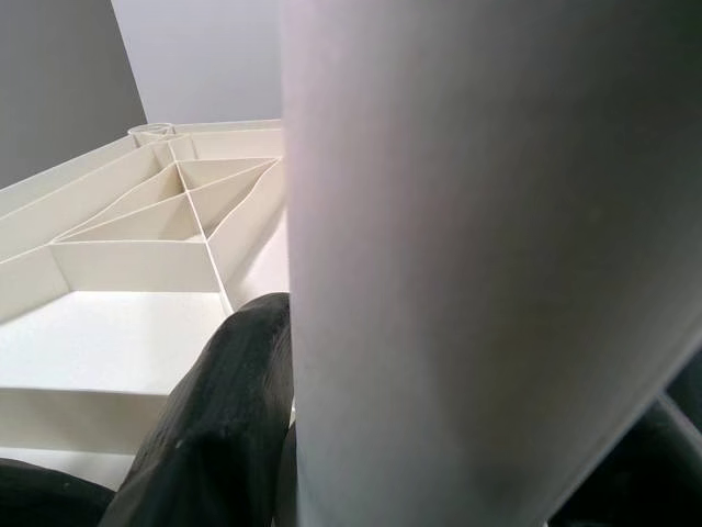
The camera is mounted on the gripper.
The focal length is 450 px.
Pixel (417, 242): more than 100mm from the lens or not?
nope
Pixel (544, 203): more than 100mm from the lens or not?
nope
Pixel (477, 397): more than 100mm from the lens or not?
nope
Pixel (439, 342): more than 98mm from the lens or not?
nope
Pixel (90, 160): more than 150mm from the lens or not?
yep
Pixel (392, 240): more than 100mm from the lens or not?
nope
